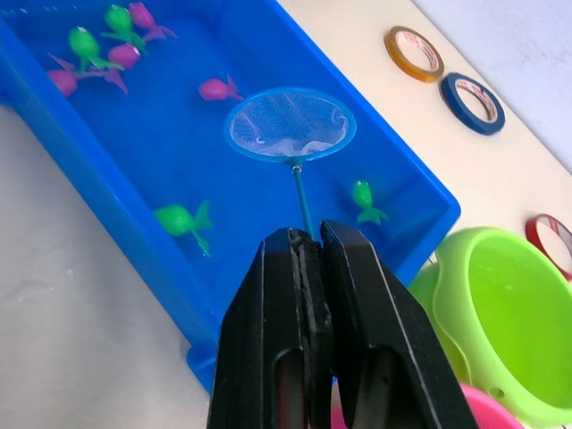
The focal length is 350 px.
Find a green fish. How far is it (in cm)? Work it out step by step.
Location: (364, 199)
Edges: (353, 185), (375, 224)
Size in the image = √((375 - 353)² + (224 - 185)²) = 45 px
Physical size ≈ 3.7 cm
Depth = focal length × physical size / size in the image = 350 × 3.7 / 45 = 28.8 cm
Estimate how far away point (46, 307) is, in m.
0.189
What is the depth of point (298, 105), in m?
0.215
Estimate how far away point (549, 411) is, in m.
0.186
